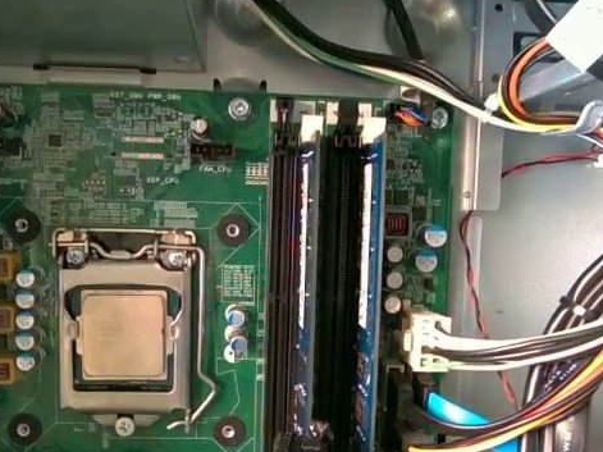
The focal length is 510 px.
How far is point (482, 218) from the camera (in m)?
0.205
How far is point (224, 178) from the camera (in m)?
0.184
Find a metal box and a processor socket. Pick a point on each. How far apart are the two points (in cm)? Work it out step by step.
Metal box: pixel (24, 0), depth ≈ 12.9 cm
Processor socket: pixel (122, 338), depth ≈ 18.0 cm
Offset in the image plane ≈ 9.6 cm
Depth offset = 18.0 − 12.9 = 5.1 cm
Total distance = √(offset in the image plane² + depth offset²) = √(9.6² + 5.1²) = 10.9 cm
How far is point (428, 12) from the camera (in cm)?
19.6
